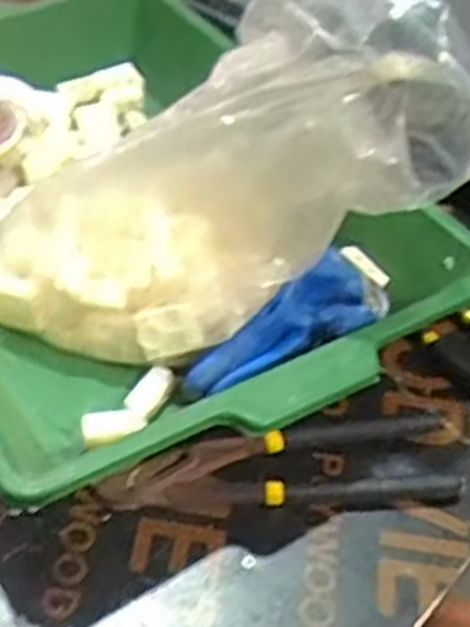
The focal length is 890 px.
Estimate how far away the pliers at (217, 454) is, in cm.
58.1
